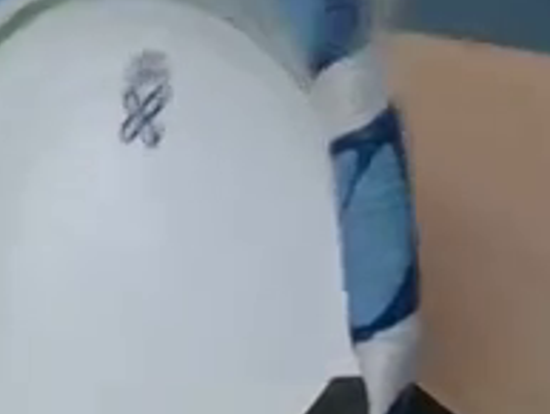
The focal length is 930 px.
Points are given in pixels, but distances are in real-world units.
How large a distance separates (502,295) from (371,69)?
0.312 ft

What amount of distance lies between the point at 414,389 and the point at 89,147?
0.292ft

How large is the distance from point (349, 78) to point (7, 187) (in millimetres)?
97

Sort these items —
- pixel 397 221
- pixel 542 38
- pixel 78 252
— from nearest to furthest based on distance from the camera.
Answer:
pixel 397 221
pixel 78 252
pixel 542 38

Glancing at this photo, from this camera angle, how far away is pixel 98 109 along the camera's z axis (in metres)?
0.165

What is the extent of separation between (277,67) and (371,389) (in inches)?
2.41

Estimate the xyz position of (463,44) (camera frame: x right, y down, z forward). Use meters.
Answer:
(0.040, -0.034, 0.199)

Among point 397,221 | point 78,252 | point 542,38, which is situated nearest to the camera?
point 397,221

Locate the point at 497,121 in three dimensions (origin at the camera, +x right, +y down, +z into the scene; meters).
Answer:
(0.046, -0.017, 0.191)

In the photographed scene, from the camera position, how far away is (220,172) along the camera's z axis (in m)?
0.145

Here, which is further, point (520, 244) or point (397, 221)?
point (520, 244)

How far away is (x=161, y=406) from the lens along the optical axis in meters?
0.144

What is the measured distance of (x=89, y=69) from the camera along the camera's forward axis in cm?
16.7

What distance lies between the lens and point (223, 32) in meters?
0.149

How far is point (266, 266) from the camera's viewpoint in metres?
0.136

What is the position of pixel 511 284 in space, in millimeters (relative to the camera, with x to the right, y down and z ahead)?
(47, 15, 181)

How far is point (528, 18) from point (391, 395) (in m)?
0.167

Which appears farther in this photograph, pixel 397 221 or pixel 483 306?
pixel 483 306

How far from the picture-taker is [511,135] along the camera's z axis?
7.46 inches

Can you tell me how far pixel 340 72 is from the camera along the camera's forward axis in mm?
99

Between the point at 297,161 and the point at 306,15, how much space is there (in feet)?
0.111

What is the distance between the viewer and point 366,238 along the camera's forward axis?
9.5cm
